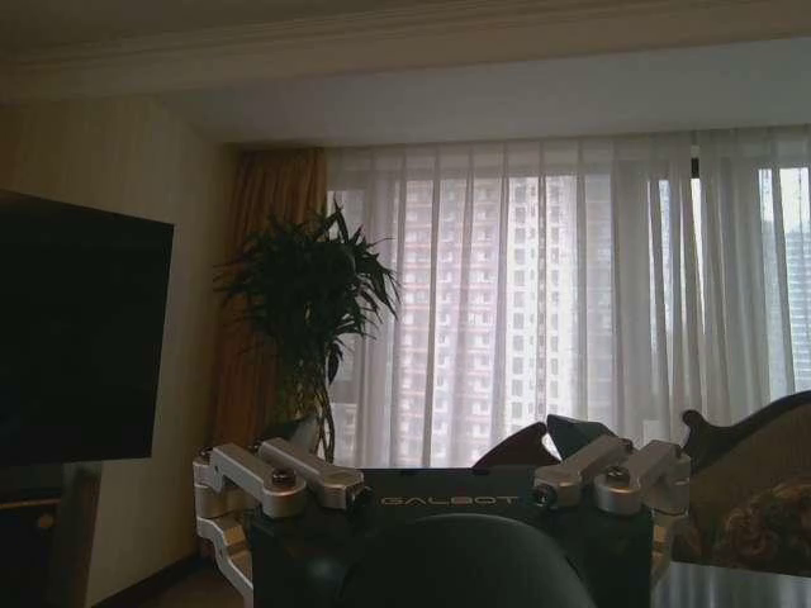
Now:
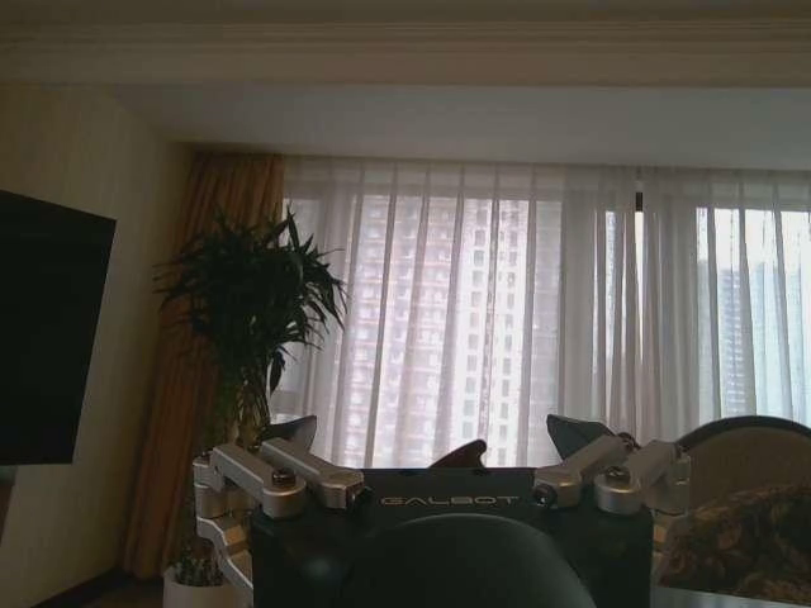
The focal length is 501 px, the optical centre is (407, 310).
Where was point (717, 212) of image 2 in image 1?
[783, 172]
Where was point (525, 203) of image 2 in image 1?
[571, 177]
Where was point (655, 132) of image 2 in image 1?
[712, 92]
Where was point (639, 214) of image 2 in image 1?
[695, 181]
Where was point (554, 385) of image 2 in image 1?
[611, 363]
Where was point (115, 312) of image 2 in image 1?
[178, 312]
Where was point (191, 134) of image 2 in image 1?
[236, 135]
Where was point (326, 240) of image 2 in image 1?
[372, 229]
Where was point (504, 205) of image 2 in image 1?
[550, 182]
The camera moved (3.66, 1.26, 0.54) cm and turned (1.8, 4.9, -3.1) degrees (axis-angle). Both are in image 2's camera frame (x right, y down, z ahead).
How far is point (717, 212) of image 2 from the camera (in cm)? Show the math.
Same point in image 1: (783, 172)
Lens distortion: small
Without the rotation = (783, 172) rotated by (-1.8, -4.9, 3.1) degrees = (723, 214)
Parallax in x = 723 - 717 = 6 px, too small to triangulate
Estimated depth: about 263.1 cm
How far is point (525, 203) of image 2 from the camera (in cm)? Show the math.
Same point in image 1: (571, 177)
Lens distortion: small
Without the rotation = (571, 177) rotated by (-1.8, -4.9, 3.1) degrees = (530, 204)
Parallax in x = 530 - 525 = 5 px, too small to triangulate
Estimated depth: about 271.5 cm
